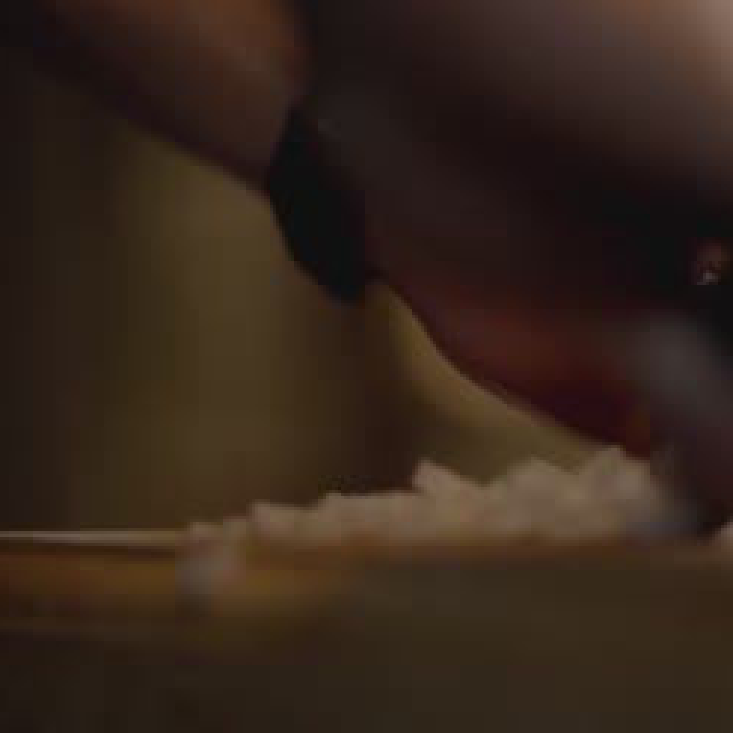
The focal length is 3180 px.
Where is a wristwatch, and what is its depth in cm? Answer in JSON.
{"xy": [319, 209], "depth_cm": 66.5}
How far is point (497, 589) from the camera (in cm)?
54.0
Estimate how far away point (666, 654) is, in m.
0.515
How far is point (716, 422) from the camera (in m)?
0.515
